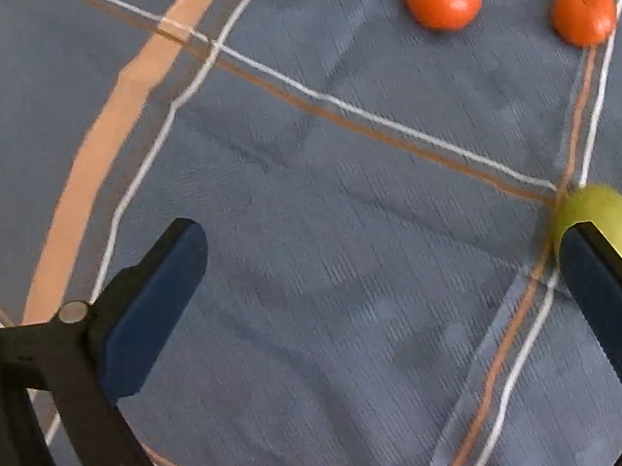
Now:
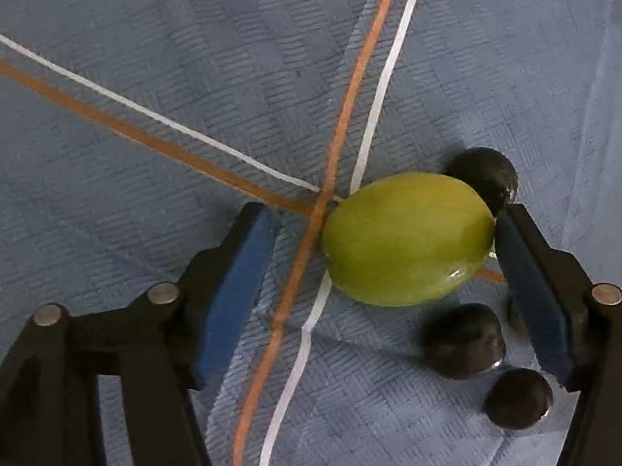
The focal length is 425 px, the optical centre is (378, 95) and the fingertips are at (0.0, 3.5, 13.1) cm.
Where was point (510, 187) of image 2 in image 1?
out of view
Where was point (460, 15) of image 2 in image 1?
out of view
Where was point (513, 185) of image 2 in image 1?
out of view
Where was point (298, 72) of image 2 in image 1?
[541, 118]
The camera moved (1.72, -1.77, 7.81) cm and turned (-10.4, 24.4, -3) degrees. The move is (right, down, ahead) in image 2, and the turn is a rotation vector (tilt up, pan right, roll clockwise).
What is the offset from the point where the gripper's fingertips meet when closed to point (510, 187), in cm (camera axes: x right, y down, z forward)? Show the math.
Match in image 1: out of view, so can't triangulate
Depth ≈ 13.4 cm
Right of the camera ≈ 4.4 cm
Down from the camera ≈ 3.1 cm
Offset = (right, down, depth) - fingertips = (4.4, 3.1, 13.4) - (0.0, 3.5, 13.1) = (4.4, -0.4, 0.3) cm
Would closing now pinch that exact spot? maybe
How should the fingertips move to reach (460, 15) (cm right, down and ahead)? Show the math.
Match in image 1: out of view, so can't triangulate
Depth ≈ 16.7 cm
Right of the camera = (x - centre x) * depth / focal length = (460 - 378) * 16.7 / 425 = 3.2 cm
Down from the camera = (y - centre y) * depth / focal length = (15 - 95) * 16.7 / 425 = -3.1 cm
Offset = (right, down, depth) - fingertips = (3.2, -3.1, 16.7) - (0.0, 3.5, 13.1) = (3.2, -6.6, 3.6) cm
Would closing now pinch that exact spot? no
